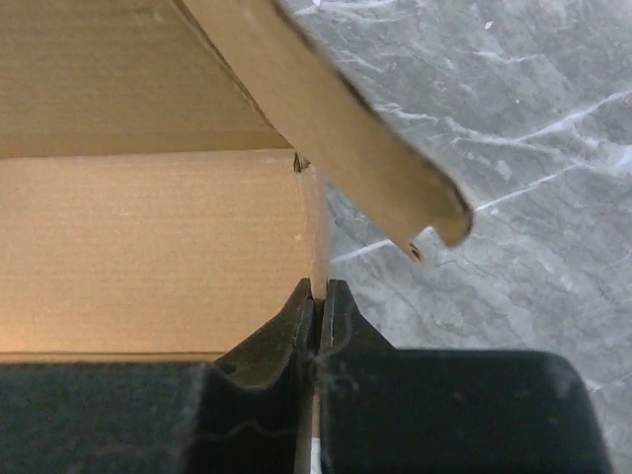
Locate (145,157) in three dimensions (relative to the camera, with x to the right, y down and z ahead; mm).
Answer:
(-74, -35, 191)

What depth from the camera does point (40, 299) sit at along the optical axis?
0.202m

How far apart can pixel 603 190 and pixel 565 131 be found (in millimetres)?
31

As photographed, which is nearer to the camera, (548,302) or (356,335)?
(356,335)

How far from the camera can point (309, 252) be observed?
0.618 feet

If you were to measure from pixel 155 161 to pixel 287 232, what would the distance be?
6.5 centimetres

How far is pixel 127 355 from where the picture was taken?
202 mm

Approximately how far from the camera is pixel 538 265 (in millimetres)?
186

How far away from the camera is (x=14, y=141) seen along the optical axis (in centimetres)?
19.4

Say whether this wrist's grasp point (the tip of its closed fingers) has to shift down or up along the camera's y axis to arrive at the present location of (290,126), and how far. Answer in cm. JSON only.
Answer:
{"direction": "up", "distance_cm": 6.2}

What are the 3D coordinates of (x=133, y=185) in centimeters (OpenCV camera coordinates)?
(-7.9, -2.3, 19.2)

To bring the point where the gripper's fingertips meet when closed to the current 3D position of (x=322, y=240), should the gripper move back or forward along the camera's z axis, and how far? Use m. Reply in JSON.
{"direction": "forward", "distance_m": 0.040}

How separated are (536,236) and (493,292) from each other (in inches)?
1.24

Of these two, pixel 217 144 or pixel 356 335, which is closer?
pixel 356 335

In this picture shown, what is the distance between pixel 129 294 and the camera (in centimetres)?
19.7

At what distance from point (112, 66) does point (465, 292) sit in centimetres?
18.2

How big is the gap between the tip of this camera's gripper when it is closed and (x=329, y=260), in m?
0.044

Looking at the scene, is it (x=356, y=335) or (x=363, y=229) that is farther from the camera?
(x=363, y=229)

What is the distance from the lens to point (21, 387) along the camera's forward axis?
34 millimetres

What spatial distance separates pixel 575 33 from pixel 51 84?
226 mm

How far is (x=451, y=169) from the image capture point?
185 mm

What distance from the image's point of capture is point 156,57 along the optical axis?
184 mm

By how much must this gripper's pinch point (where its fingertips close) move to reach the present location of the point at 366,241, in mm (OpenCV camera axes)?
(19, -16, 41)

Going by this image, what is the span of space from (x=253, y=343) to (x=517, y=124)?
155 millimetres

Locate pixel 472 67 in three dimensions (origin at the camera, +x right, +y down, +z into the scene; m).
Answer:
(0.068, -0.073, 0.181)
